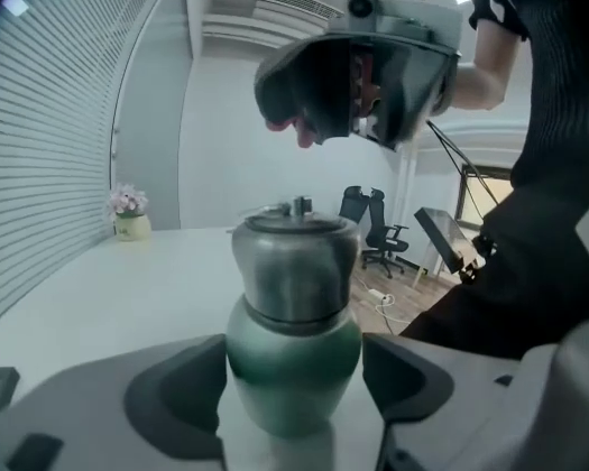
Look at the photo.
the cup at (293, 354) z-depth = 5.5 centimeters
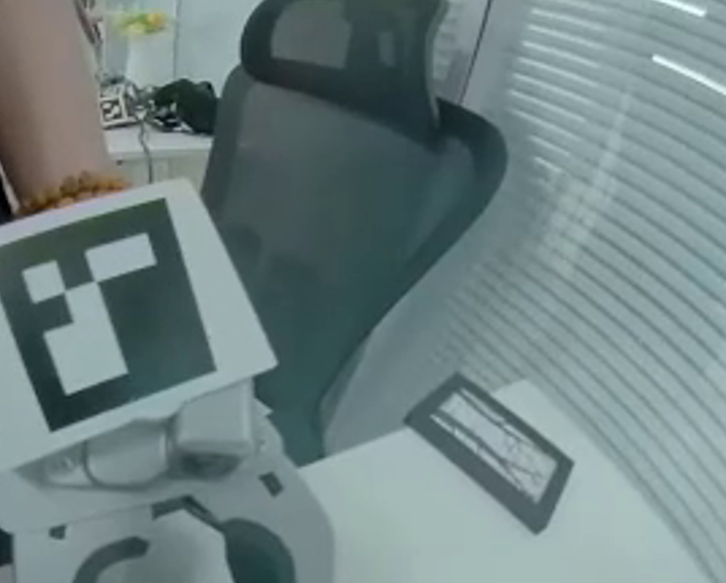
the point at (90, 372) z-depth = 8.8 centimeters
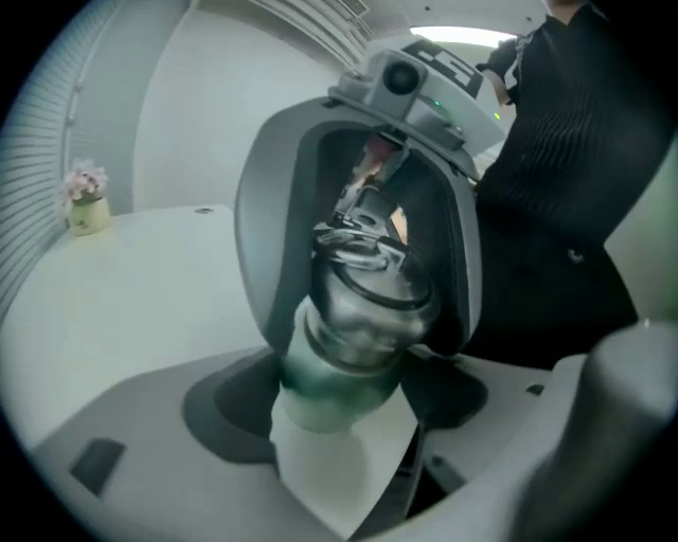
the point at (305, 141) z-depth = 5.2 centimeters
